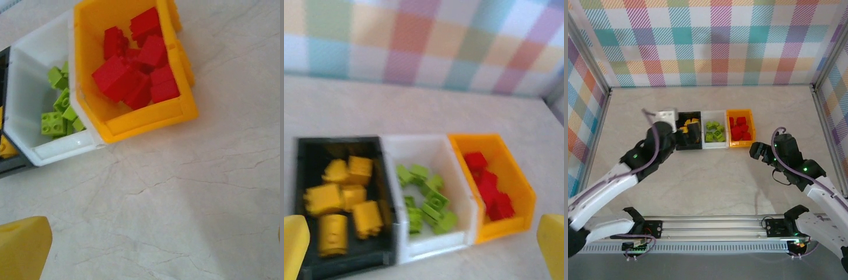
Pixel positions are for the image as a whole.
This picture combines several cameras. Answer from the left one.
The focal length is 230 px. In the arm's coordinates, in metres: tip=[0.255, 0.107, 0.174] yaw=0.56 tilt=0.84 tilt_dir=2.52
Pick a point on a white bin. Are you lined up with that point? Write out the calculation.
White bin: pixel (52, 149)
Spot straight below the gripper: (225, 216)
Error right in the image ≈ -0.209 m
Error up in the image ≈ 0.086 m
Image right, in the arm's axes = (cos(yaw), sin(yaw)) = (cos(0.56), sin(0.56)) = (0.847, 0.531)
Image up, in the arm's axes = (-sin(yaw), cos(yaw)) = (-0.531, 0.847)
Move = error right × image right + error up × image up = -0.209 × (0.847, 0.531) + 0.086 × (-0.531, 0.847) = (-0.223, -0.038) m
Target = tip + move = (0.255, 0.107) + (-0.223, -0.038) = (0.032, 0.069) m
Length of the move = √((-0.223)² + (-0.038)²) = 0.226 m
Lined up (within 0.02 m)? 0.226 ≥ 0.02, so no
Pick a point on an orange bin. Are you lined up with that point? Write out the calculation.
Orange bin: pixel (152, 119)
Spot straight below the gripper: (225, 216)
Error right in the image ≈ -0.065 m
Error up in the image ≈ 0.104 m
Image right, in the arm's axes = (cos(yaw), sin(yaw)) = (cos(0.56), sin(0.56)) = (0.847, 0.531)
Image up, in the arm's axes = (-sin(yaw), cos(yaw)) = (-0.531, 0.847)
Move = error right × image right + error up × image up = -0.065 × (0.847, 0.531) + 0.104 × (-0.531, 0.847) = (-0.110, 0.054) m
Target = tip + move = (0.255, 0.107) + (-0.110, 0.054) = (0.145, 0.161) m
Length of the move = √((-0.110)² + 0.054²) = 0.123 m
Lined up (within 0.02 m)? 0.123 ≥ 0.02, so no
